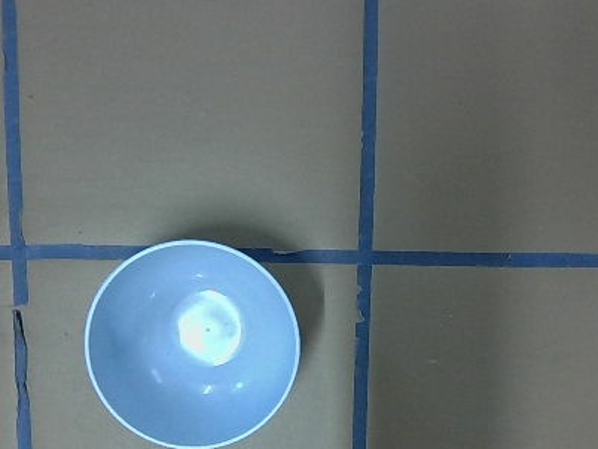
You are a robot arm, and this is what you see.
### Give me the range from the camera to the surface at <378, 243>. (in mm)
approximately 484mm

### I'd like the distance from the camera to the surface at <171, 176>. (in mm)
approximately 489mm

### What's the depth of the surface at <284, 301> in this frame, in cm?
approximately 43.5cm

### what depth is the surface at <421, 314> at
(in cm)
approximately 48.5cm

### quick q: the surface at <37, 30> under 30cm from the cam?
nope

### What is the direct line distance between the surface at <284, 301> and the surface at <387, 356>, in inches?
approximately 4.0in

